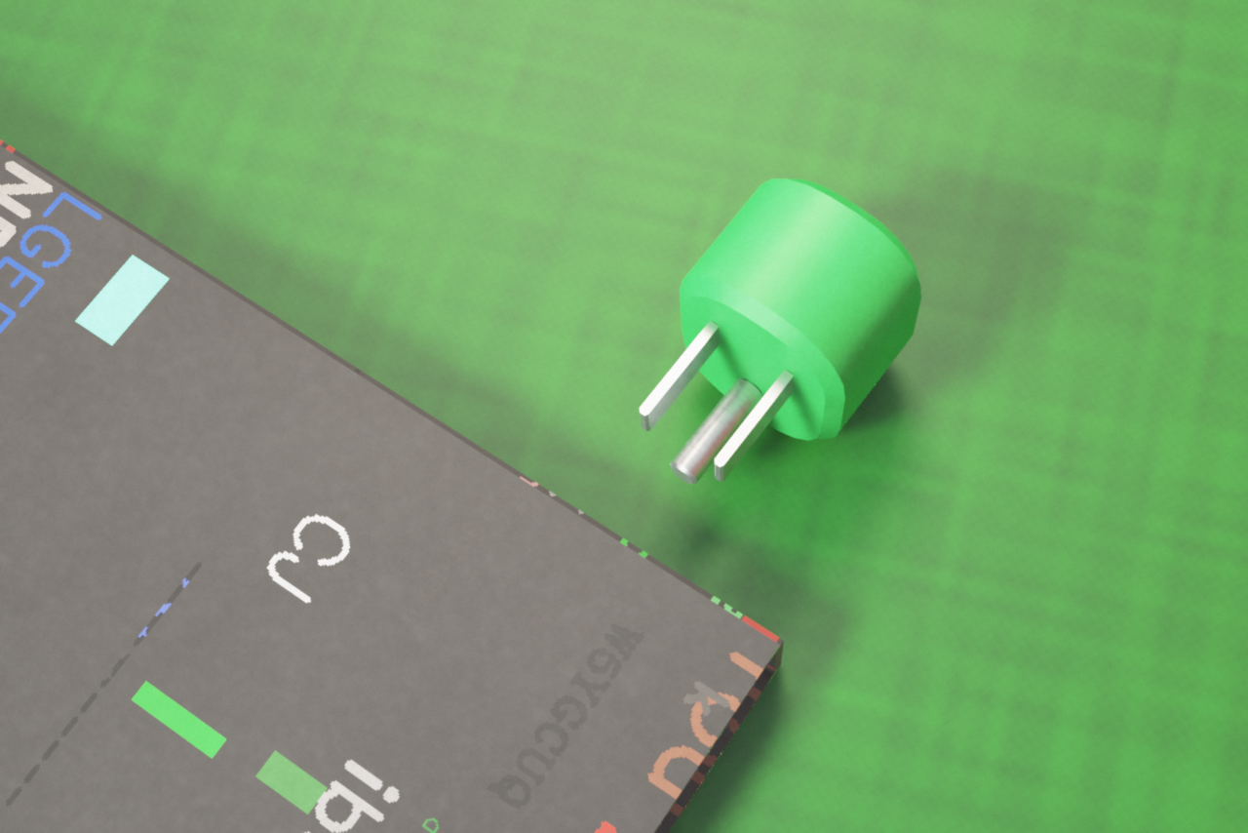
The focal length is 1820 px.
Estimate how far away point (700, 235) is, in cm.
28.8
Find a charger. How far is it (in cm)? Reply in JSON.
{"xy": [788, 322], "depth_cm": 24.2}
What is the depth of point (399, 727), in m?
0.246
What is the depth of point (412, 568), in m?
0.254
